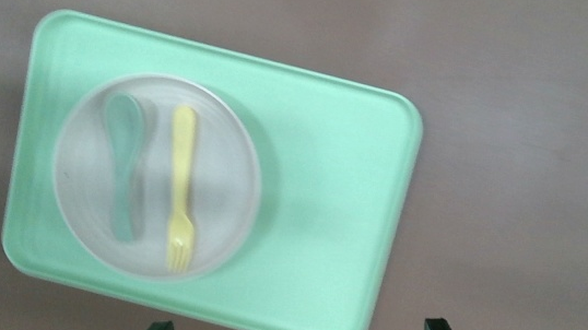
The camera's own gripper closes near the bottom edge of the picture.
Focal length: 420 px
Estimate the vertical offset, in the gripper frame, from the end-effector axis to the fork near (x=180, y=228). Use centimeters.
Down 2.6 centimeters.
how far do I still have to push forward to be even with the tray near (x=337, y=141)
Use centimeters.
25.8 centimeters.
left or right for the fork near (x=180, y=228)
Left.
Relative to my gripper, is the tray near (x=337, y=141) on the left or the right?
Right.
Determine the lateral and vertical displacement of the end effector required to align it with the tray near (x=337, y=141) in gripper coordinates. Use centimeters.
Right 2.2 centimeters; up 6.1 centimeters.
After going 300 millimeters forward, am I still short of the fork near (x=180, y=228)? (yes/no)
No.
